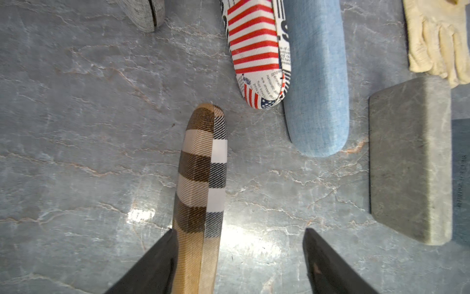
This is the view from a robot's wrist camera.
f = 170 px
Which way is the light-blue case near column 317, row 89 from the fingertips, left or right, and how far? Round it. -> Probably 7 cm right.
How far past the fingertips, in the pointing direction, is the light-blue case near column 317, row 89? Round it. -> Close to 9 cm.
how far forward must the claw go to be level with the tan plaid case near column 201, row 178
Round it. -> The tan plaid case near column 201, row 178: 3 cm.
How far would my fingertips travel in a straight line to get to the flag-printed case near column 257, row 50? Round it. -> About 13 cm straight-line.
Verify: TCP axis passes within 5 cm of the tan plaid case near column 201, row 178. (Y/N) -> Y
